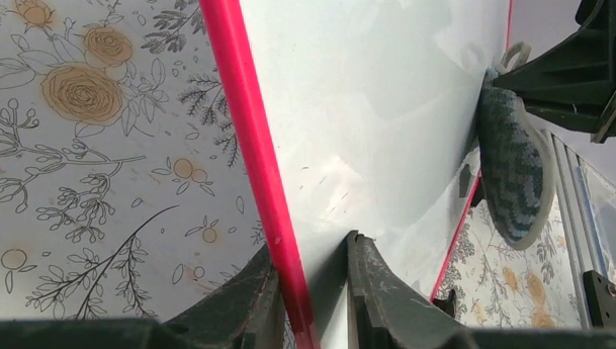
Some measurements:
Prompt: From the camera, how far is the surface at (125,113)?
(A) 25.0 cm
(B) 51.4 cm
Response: (A) 25.0 cm

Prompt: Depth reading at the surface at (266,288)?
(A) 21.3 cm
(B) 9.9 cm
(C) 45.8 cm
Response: (B) 9.9 cm

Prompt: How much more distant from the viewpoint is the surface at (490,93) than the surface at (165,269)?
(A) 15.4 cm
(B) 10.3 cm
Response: (B) 10.3 cm

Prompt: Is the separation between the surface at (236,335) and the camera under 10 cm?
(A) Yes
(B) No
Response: (A) Yes

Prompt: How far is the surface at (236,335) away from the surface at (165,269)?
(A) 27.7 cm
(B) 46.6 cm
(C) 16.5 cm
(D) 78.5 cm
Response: (C) 16.5 cm

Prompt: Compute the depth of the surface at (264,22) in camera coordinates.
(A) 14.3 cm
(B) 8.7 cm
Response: (B) 8.7 cm

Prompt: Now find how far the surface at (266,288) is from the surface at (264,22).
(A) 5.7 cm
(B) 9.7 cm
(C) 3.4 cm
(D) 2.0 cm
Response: (A) 5.7 cm

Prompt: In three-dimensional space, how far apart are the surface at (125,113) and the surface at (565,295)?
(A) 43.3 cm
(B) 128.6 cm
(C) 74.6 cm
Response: (A) 43.3 cm

